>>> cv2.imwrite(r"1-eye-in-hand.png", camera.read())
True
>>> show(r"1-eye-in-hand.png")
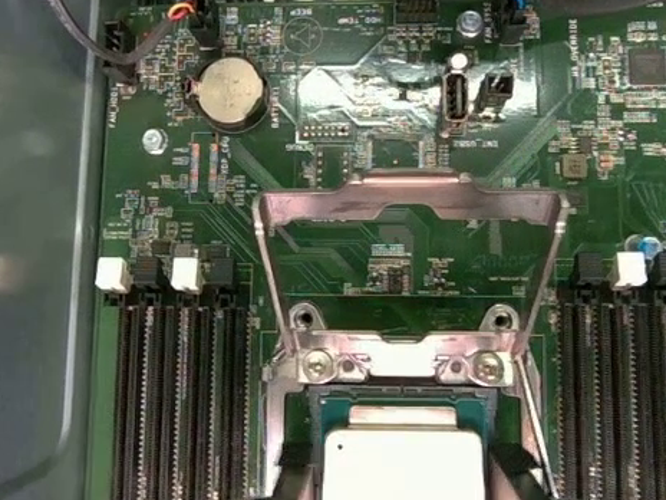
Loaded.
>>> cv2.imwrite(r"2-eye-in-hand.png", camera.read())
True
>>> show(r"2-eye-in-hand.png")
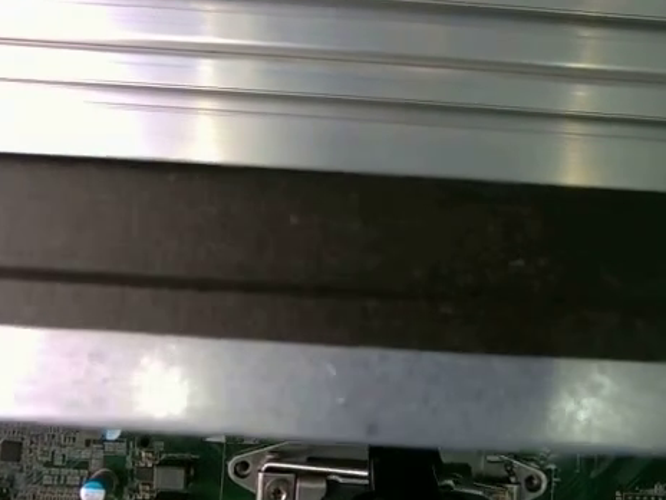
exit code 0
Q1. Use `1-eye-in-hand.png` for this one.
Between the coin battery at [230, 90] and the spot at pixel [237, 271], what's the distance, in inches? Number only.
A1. 2.1

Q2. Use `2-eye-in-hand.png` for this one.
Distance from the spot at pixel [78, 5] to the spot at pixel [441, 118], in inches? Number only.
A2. 5.7

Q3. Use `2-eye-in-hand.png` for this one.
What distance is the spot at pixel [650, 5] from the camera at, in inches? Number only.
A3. 8.2

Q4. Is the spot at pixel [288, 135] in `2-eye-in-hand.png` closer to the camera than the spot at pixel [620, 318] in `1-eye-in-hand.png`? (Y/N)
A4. N

